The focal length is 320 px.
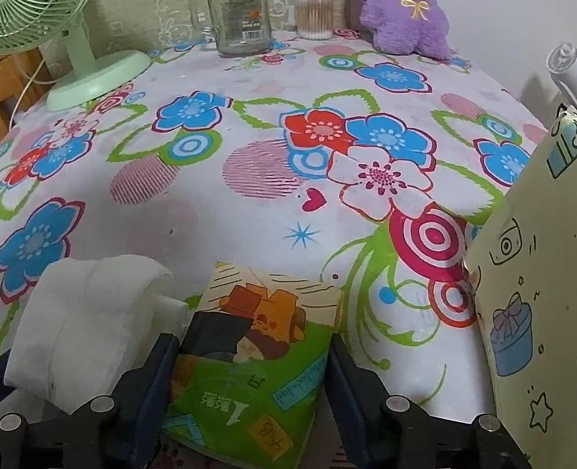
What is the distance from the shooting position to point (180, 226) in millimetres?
180

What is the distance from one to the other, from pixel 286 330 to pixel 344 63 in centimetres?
34.3

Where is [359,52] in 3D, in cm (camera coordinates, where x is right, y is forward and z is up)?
(10.0, 37.4, 24.1)

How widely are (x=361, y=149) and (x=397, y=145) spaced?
0.030 metres

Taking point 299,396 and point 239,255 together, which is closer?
point 299,396

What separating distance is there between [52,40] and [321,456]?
0.683 metres

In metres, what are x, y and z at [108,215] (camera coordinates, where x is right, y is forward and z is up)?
(-0.117, 0.189, 0.014)

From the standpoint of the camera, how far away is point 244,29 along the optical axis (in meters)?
0.346

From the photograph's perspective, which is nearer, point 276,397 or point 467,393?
point 276,397

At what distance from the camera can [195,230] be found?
0.581ft

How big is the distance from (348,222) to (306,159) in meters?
0.061

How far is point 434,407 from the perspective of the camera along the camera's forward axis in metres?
0.110

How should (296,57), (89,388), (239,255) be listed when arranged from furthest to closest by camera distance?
1. (296,57)
2. (239,255)
3. (89,388)

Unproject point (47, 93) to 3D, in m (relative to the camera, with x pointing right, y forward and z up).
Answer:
(-0.418, 0.420, 0.269)

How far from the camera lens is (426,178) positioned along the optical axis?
20.1 cm

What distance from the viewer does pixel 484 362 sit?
0.396ft

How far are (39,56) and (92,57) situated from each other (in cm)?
19.0

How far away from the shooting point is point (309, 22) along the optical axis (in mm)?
405

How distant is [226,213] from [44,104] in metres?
0.442

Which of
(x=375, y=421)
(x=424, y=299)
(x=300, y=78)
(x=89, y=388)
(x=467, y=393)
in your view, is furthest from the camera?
(x=300, y=78)

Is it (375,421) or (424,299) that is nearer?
(375,421)

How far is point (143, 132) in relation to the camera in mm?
257

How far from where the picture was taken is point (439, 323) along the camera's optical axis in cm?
13.5
